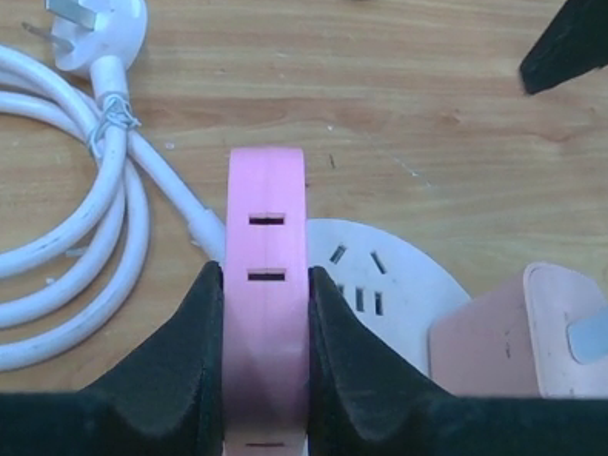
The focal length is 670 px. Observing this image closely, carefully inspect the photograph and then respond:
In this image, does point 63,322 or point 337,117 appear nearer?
point 63,322

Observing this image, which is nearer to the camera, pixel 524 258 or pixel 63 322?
pixel 63 322

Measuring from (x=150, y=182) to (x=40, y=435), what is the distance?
19.9 centimetres

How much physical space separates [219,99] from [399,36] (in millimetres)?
110

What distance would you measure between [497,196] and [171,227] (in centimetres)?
14.5

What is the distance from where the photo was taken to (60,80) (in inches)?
8.56

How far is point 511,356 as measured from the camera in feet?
0.539

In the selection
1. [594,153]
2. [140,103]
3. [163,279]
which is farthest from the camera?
[594,153]

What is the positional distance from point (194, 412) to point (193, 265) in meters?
0.147

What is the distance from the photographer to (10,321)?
18.4 centimetres

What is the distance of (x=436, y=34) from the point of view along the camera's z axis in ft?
1.093

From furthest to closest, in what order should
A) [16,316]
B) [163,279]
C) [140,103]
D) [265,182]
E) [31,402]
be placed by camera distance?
1. [140,103]
2. [163,279]
3. [16,316]
4. [265,182]
5. [31,402]

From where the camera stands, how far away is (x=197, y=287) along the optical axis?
0.430ft

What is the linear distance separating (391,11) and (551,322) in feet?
0.698

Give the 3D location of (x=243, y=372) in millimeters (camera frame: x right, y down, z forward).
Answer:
(-11, 26, 120)

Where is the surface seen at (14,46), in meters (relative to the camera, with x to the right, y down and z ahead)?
(-0.106, -0.066, 0.235)

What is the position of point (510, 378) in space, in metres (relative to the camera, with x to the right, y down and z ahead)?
(0.049, 0.036, 0.164)

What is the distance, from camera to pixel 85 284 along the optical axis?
0.196m

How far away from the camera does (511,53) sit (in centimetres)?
35.0

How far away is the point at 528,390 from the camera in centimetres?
15.6

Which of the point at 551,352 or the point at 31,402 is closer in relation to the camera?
the point at 31,402

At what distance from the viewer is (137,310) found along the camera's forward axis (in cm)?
20.3

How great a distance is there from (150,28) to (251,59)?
43 mm
